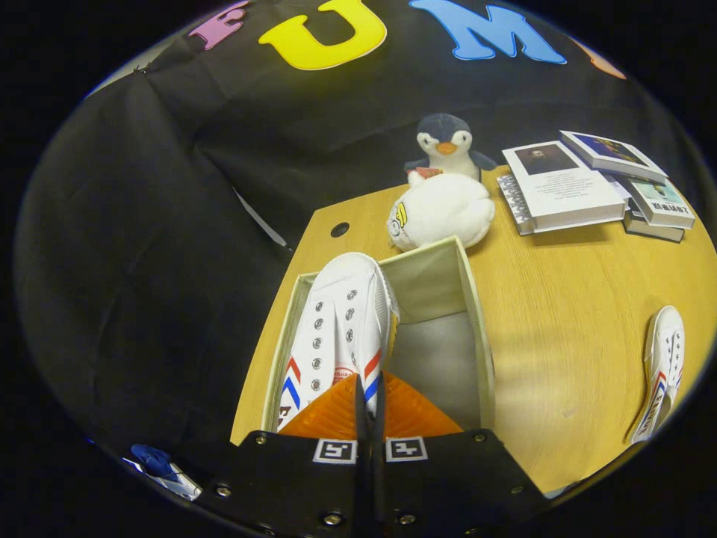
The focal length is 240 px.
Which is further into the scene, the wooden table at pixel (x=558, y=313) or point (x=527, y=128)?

Point (x=527, y=128).

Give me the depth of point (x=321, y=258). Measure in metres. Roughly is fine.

0.63 m.

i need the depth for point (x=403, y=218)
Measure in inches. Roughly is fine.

16 in.

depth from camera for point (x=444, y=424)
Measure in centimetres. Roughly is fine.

8 cm.

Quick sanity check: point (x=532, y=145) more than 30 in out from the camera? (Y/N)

N.

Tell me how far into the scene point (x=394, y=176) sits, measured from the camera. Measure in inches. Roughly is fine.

28 in.

